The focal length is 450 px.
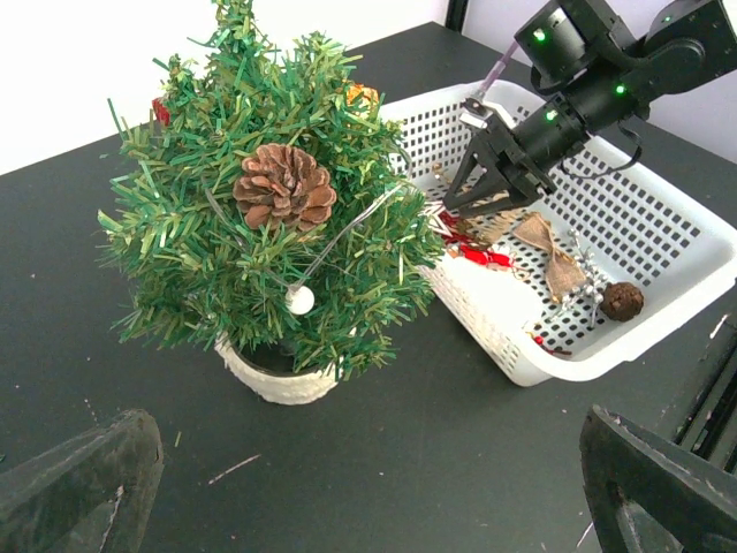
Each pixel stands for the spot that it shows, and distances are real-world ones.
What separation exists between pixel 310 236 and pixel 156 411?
0.875ft

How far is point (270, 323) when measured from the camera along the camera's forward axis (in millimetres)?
260

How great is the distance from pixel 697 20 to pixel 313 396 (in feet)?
1.35

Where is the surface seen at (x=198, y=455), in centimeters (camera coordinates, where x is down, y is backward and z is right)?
(14.0, -35.7, -13.7)

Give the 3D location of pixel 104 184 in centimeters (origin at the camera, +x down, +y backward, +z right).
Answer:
(-11.6, -54.8, -32.6)

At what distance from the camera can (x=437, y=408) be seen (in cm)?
39.5

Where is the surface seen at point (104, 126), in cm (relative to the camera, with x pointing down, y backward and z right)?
(-20.4, -59.7, -35.5)

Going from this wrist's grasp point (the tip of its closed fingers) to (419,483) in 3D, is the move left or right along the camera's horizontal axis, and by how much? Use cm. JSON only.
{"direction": "right", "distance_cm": 3.8}

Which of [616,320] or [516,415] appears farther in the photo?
[616,320]

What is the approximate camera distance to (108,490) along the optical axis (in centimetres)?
7.8

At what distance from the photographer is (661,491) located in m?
0.07

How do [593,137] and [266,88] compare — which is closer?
[266,88]

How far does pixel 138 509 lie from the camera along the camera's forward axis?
8.7cm

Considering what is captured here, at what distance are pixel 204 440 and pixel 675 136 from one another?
775 millimetres

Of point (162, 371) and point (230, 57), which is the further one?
point (162, 371)

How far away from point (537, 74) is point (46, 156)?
593mm

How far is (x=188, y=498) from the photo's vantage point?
0.34m

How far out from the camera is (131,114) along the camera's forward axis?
61.4cm

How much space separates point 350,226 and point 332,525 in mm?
240

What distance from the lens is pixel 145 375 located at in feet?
1.30

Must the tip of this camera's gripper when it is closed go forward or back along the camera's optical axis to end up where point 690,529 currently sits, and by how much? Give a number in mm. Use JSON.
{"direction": "back", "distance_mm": 32}

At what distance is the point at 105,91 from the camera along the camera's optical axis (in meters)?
0.57

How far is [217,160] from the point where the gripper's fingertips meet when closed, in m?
0.14

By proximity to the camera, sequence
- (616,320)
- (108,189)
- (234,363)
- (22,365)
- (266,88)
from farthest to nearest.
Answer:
(108,189) → (616,320) → (22,365) → (234,363) → (266,88)

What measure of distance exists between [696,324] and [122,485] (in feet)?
1.80

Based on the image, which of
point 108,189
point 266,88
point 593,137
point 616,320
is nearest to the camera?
point 266,88

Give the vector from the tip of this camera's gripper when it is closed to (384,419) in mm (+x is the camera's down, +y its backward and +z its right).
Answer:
(86, -289, 11)
